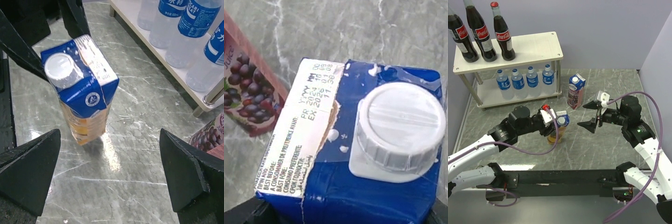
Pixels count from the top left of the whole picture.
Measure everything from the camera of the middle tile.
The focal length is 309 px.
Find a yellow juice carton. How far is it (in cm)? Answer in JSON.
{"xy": [351, 185], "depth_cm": 9.7}
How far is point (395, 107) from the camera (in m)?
0.100
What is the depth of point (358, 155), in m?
0.100
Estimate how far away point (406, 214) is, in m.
0.092
